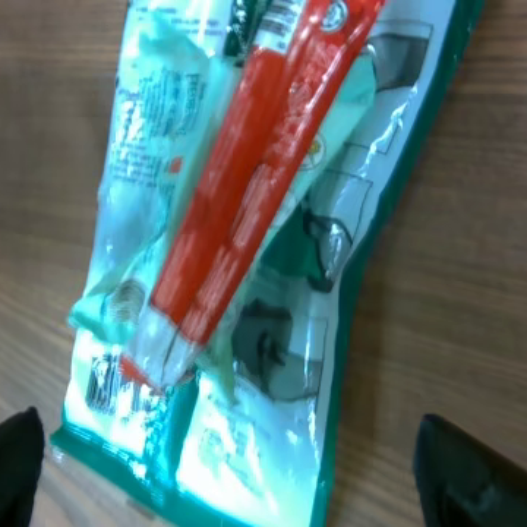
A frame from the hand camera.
Query: Robot self-check: advance 0.05 meters in gripper direction; still short of the packet at (218, 458)?
a. No
b. Yes
Result: b. Yes
Query: left/right distance from the fingertips to the packet at (218, 458)
Answer in metres.
Result: left 0.004 meters
Query: Teleop check: in the wrist view, should I jog up or down to line up with the packet at (218, 458), and how far?
a. down 0.084 meters
b. up 0.084 meters
Result: a. down 0.084 meters
